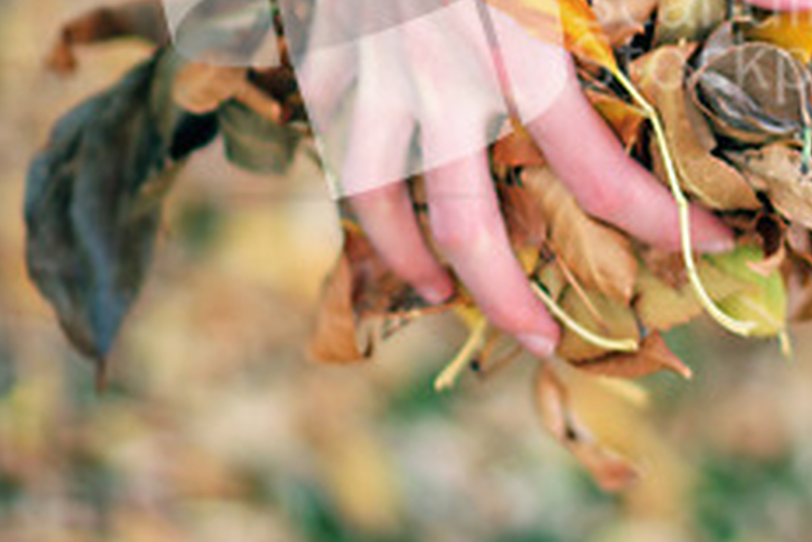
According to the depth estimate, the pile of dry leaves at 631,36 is 52.6 cm from the camera.
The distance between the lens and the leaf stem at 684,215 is 51.5 cm.
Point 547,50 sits 50.8 cm from the camera.
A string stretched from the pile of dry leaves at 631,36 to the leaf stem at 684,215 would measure 4.3 cm.
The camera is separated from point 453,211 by 52.8 cm.
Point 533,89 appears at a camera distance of 50.9 cm.
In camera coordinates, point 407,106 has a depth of 52.5 cm.
